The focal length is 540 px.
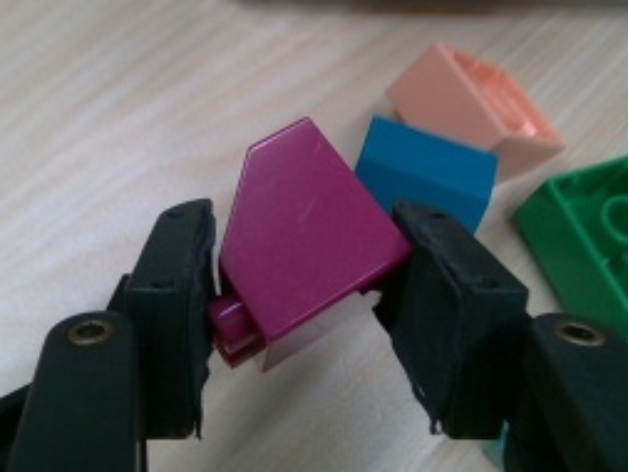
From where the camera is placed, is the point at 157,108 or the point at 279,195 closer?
the point at 279,195

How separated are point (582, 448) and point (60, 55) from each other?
0.574ft

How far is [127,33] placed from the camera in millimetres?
175

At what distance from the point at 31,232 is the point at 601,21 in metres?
0.206

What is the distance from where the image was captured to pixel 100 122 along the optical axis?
160 millimetres

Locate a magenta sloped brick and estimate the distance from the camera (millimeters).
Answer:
(301,234), 94 millimeters

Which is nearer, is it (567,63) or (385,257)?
(385,257)

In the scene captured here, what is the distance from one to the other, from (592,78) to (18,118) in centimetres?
18.9

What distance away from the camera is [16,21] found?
0.171m

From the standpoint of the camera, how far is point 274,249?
93 mm

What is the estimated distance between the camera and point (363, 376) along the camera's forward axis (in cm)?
14.0

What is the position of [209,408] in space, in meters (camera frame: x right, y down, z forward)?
(-0.026, 0.042, 0.132)

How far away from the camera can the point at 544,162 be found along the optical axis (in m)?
0.163

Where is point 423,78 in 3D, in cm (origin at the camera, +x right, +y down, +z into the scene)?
(2.8, -4.2, 14.4)

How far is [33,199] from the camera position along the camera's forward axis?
0.482 ft

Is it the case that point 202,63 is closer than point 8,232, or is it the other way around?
point 8,232

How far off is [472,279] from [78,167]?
12.1 centimetres

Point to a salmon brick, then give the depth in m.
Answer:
(477, 108), 0.136 m

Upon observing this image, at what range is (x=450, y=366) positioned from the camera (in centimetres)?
8.0

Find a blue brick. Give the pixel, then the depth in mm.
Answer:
(425, 170), 130 mm
